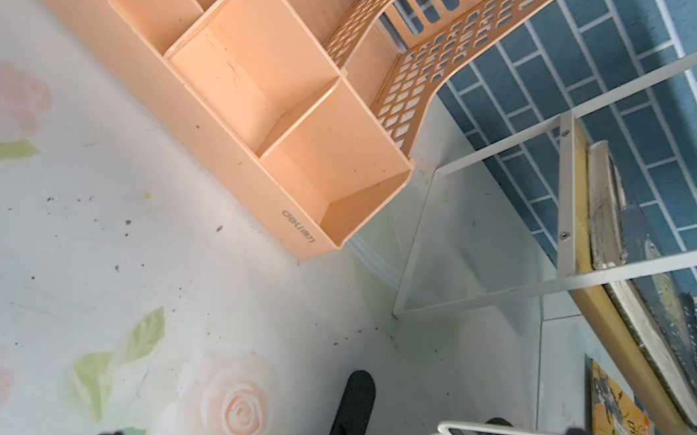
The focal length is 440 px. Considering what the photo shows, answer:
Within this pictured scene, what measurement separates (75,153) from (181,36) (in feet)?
0.279

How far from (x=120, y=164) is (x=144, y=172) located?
1.4 cm

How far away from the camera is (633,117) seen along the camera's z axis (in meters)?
0.548

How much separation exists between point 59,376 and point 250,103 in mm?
178

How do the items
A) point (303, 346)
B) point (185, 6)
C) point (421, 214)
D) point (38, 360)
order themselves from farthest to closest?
point (421, 214) > point (303, 346) > point (185, 6) > point (38, 360)

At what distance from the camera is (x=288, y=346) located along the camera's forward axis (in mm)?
319

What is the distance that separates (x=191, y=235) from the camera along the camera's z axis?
283mm

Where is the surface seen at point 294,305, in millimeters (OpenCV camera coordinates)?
(-39, 58, 329)

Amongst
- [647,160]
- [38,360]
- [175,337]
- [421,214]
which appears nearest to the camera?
[38,360]

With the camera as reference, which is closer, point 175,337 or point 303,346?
point 175,337

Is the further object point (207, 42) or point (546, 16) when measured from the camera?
point (546, 16)

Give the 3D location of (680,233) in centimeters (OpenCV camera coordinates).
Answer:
(47.1, 1.8, 64.1)

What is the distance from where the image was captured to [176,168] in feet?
0.932

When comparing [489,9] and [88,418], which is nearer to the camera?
[88,418]

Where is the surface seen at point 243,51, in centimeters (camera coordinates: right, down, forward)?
(-6.9, -10.3, 28.4)

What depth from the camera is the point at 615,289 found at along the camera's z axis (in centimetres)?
32.8

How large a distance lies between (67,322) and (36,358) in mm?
19

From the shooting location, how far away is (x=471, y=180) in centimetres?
58.5

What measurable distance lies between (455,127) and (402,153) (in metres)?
0.305

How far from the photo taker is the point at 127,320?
0.810 feet

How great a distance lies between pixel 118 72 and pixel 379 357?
0.279m

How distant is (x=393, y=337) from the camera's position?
1.311 feet

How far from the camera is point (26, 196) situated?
22.3 centimetres
